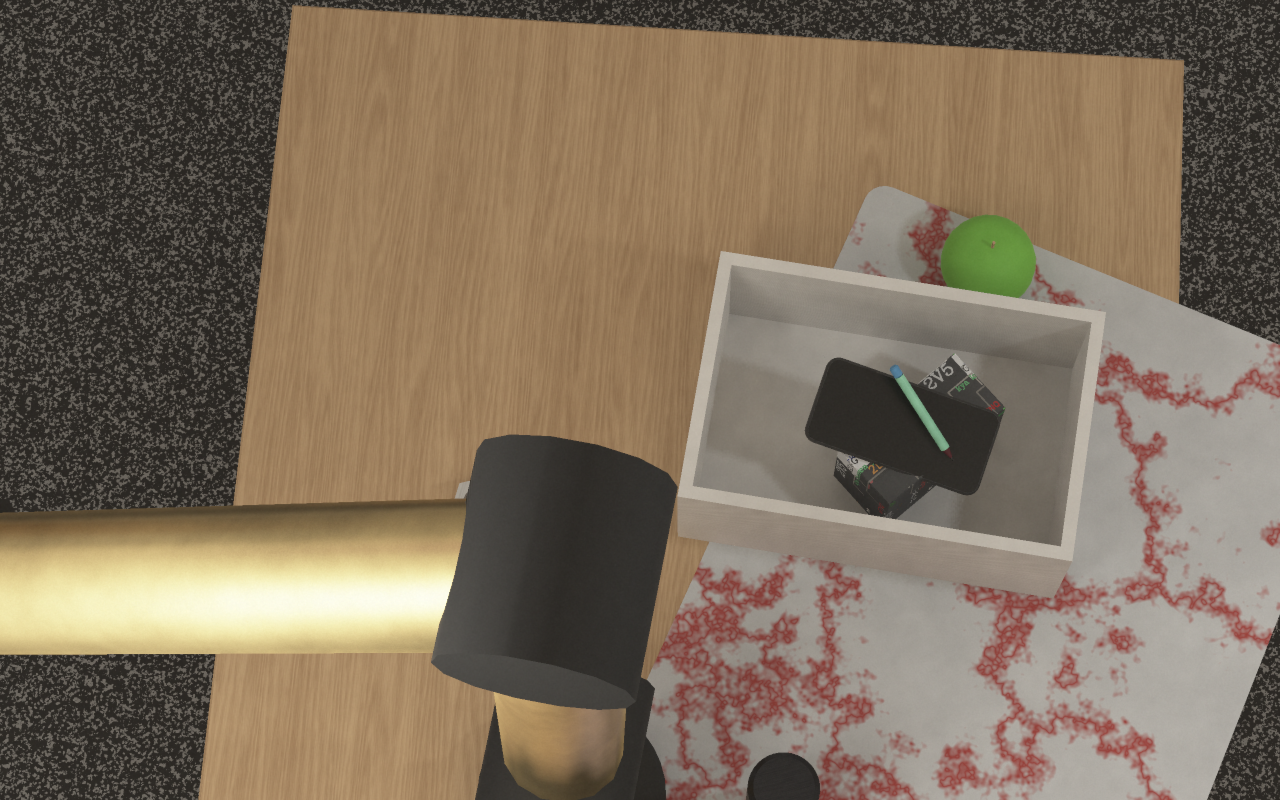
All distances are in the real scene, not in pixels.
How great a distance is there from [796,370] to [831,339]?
39mm

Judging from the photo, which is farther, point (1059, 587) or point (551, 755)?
point (1059, 587)

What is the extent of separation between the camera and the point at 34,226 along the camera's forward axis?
10.469 feet

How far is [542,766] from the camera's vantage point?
75.18 inches

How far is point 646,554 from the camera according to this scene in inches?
60.91

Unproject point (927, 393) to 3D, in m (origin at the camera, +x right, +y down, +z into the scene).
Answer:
(0.222, -0.005, 2.277)

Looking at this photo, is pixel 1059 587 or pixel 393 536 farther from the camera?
pixel 1059 587

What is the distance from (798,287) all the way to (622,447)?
197 millimetres

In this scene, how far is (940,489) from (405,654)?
0.444 metres

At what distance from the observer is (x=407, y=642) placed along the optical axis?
1.586m

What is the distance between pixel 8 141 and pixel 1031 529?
4.549 feet

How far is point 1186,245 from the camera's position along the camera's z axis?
316.5cm

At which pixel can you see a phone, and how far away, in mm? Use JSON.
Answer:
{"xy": [896, 431], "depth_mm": 2274}

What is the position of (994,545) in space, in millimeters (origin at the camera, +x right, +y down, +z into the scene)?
(266, 109, 2216)

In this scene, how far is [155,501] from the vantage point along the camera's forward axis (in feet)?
10.163

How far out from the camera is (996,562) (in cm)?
225.2

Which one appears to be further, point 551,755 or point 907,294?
point 907,294

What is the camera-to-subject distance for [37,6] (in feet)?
10.722
